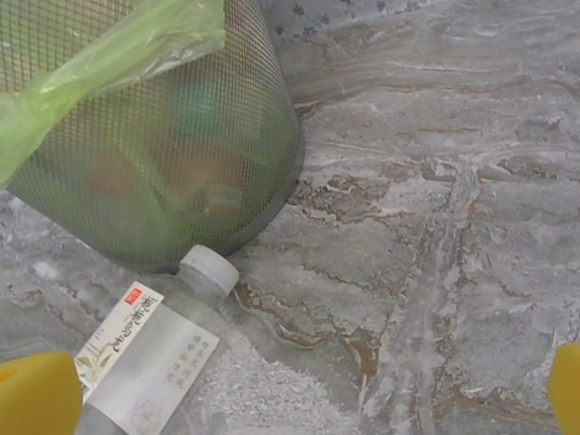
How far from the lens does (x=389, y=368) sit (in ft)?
0.975

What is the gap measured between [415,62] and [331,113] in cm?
9.3

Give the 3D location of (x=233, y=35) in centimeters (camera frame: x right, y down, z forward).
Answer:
(-3.4, -10.9, 28.4)

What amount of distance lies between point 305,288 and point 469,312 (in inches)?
4.34

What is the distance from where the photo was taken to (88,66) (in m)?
0.205

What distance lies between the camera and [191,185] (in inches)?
12.43

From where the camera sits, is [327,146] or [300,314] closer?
[300,314]

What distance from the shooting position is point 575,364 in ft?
0.279

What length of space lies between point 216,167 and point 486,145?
206mm

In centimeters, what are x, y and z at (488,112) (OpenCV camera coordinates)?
(16.1, -8.5, 38.0)

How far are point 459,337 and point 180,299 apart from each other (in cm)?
19.9

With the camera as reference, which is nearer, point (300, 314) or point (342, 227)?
point (300, 314)

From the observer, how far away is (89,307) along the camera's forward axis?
1.296 ft

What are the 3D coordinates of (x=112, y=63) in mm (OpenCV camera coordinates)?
(-77, -67, 208)

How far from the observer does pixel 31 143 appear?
21.4cm

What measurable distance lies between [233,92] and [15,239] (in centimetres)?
29.8

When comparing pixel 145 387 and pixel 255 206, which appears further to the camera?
pixel 255 206

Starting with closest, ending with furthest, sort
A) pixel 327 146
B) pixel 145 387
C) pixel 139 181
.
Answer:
pixel 139 181 < pixel 145 387 < pixel 327 146

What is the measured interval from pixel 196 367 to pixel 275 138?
16.9 cm

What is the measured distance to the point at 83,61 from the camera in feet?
0.668

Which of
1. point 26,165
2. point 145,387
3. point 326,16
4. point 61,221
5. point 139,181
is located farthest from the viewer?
point 326,16

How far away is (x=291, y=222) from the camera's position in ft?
1.247

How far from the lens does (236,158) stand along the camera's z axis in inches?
12.94
